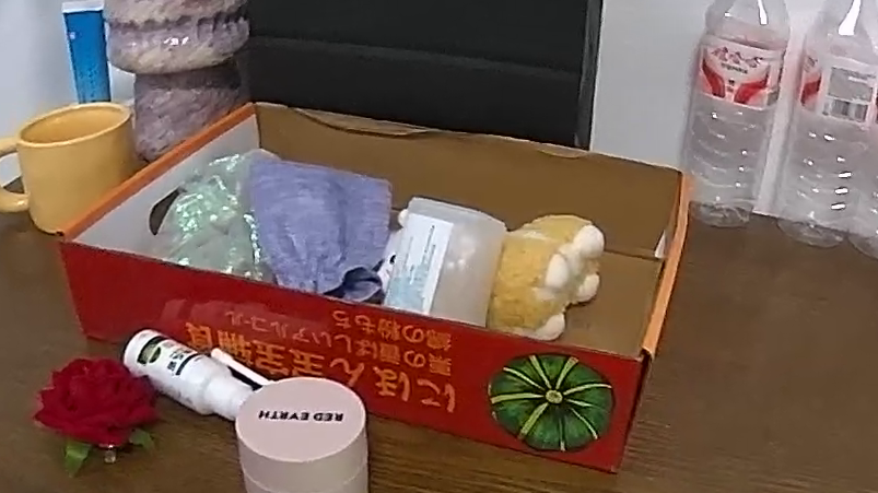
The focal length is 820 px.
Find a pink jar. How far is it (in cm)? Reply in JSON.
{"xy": [305, 459], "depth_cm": 32.3}
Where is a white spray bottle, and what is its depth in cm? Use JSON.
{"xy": [190, 372], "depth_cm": 41.0}
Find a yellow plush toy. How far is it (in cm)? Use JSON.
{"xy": [546, 273], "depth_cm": 44.3}
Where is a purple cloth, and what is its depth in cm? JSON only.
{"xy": [316, 219], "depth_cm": 49.2}
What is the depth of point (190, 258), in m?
0.48
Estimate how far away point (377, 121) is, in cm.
58.8
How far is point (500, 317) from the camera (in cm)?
44.9
